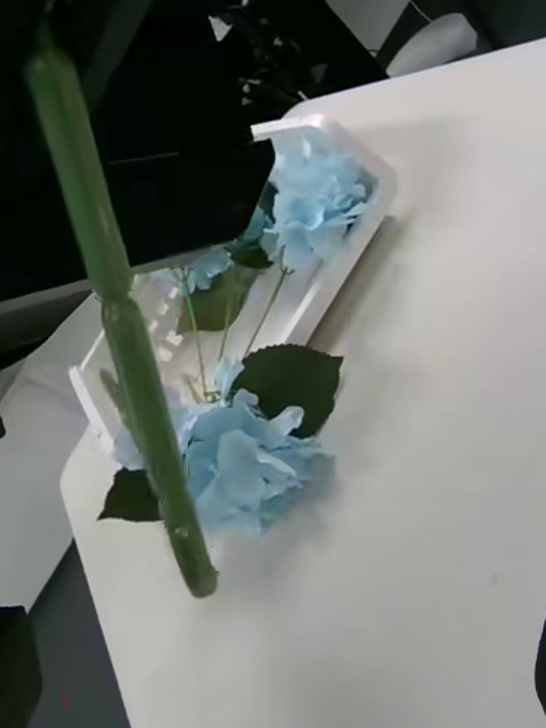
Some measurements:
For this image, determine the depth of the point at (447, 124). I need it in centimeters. 56.1
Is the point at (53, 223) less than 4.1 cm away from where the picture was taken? No.
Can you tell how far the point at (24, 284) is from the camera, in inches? 3.7
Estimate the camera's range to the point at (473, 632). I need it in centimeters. 31.7
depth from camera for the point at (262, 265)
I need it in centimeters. 68.9
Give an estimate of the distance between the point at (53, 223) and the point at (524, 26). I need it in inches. 84.3
